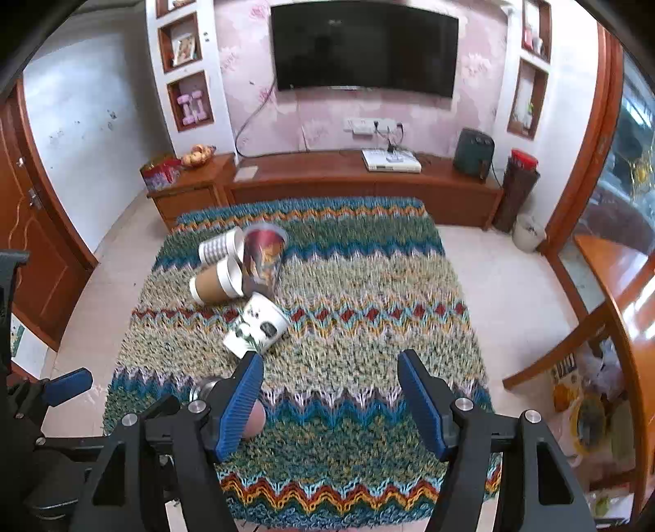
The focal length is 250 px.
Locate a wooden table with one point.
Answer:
(622, 278)

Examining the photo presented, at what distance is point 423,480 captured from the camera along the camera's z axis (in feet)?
0.790

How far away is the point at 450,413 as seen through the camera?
67 mm

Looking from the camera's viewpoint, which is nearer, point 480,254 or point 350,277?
point 350,277

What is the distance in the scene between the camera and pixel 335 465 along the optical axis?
0.264 metres

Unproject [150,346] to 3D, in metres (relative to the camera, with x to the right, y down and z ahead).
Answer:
(-0.331, 0.104, 0.366)

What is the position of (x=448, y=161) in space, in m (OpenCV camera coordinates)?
(0.804, -0.887, 1.454)

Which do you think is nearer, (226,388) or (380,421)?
(226,388)

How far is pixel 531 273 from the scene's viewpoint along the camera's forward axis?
1.295 m

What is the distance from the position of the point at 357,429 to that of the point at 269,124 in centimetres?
168.7

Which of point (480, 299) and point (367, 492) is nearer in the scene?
point (367, 492)

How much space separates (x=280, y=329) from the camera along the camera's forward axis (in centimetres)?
34.4

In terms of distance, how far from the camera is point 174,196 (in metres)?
1.183

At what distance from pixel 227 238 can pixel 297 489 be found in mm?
418

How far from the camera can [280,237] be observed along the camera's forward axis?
0.436m

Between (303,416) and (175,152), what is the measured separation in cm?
181.9

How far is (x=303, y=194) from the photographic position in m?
1.356

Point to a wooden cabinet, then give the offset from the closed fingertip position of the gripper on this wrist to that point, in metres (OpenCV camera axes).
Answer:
[352, 180], offset (0.112, -0.624, 1.149)

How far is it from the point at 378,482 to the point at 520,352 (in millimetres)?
1174
